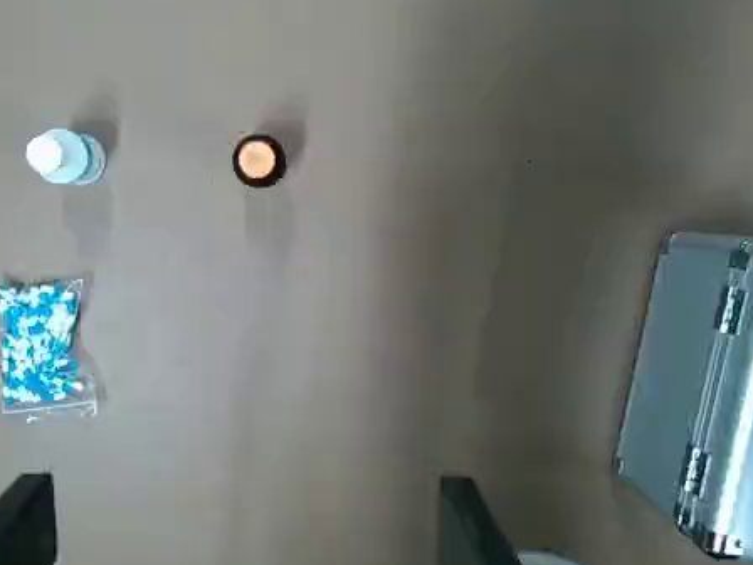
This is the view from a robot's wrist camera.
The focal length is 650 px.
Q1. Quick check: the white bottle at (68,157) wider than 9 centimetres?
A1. No

